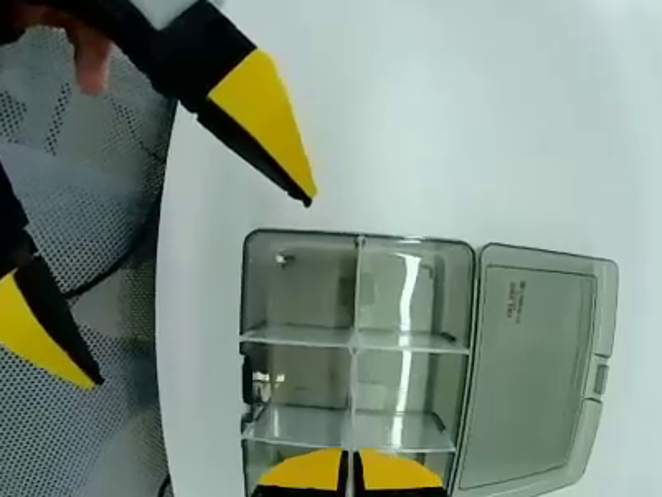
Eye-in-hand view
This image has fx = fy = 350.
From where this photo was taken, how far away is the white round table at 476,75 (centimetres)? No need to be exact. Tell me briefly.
The white round table at 476,75 has a depth from the camera of 22 cm.
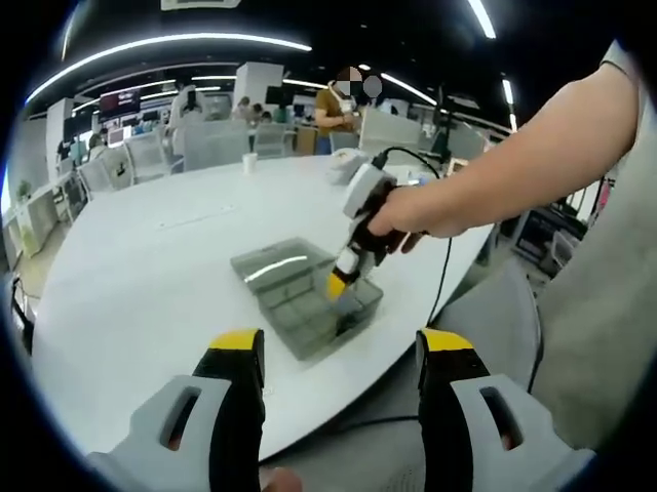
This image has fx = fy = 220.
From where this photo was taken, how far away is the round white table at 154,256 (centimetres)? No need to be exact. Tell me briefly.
The round white table at 154,256 has a depth from the camera of 36 cm.
